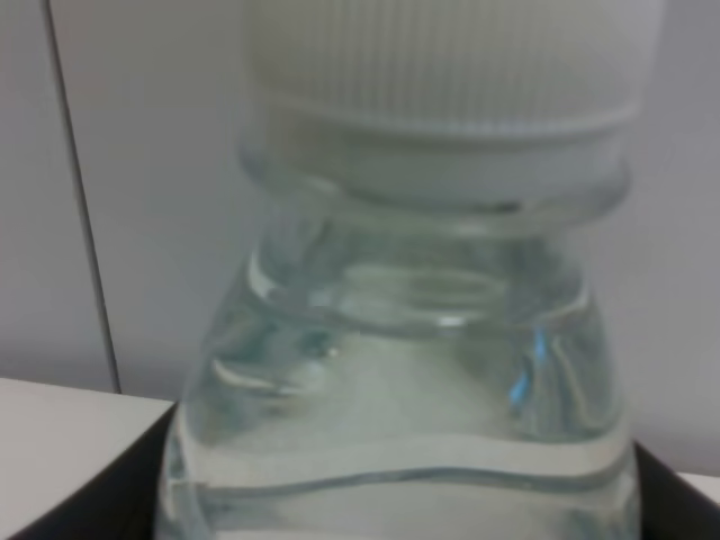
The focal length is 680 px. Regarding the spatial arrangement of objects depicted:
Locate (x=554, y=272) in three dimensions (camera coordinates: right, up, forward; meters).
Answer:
(0.066, -0.001, 0.237)

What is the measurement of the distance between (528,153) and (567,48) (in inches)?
1.29

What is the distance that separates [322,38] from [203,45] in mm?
37

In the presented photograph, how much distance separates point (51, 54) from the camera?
220mm

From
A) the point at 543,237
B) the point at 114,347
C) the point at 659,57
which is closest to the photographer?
the point at 659,57

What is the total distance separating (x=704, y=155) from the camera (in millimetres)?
207

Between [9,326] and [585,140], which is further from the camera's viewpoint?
[9,326]

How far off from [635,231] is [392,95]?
89 mm

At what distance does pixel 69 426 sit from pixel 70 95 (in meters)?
0.116

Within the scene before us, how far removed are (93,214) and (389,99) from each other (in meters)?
0.115

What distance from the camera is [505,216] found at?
0.230 m

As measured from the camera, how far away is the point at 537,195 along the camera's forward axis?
22.3cm

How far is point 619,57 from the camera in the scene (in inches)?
7.78

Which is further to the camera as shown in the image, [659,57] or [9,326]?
[9,326]

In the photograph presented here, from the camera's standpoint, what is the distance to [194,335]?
26.8 cm

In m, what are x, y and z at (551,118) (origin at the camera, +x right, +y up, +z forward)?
(0.057, 0.046, 0.208)

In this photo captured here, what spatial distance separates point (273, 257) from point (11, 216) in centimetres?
9.7

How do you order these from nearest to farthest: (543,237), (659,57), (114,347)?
(659,57) → (543,237) → (114,347)

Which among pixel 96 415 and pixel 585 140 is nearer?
pixel 585 140

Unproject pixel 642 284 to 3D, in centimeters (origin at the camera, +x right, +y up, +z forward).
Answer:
(9.4, -0.5, 23.1)

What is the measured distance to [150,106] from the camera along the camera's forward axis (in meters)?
0.224

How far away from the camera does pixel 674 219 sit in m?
0.219

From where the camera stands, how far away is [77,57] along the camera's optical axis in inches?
8.65
